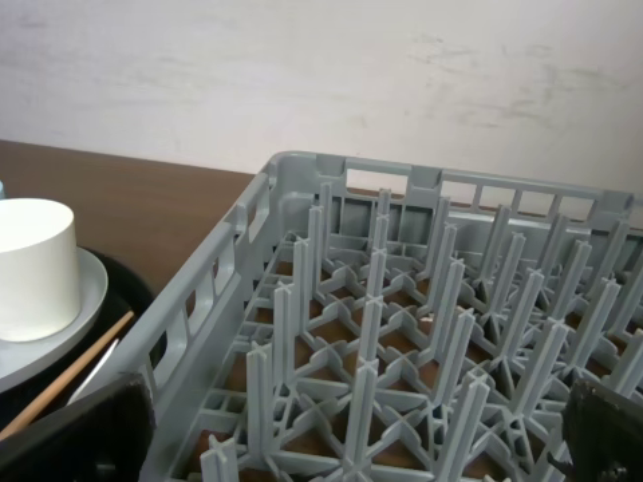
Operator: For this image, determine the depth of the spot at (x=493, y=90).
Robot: 51.9 centimeters
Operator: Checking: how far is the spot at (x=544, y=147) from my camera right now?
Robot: 53.9 centimeters
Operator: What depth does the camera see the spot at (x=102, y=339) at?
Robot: 32.2 centimeters
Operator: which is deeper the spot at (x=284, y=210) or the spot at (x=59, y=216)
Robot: the spot at (x=284, y=210)
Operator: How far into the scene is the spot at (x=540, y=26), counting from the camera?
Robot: 47.6 centimeters
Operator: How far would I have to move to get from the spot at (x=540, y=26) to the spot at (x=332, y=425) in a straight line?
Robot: 48.3 centimeters
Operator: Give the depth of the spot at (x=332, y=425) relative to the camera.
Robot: 26.9 centimeters
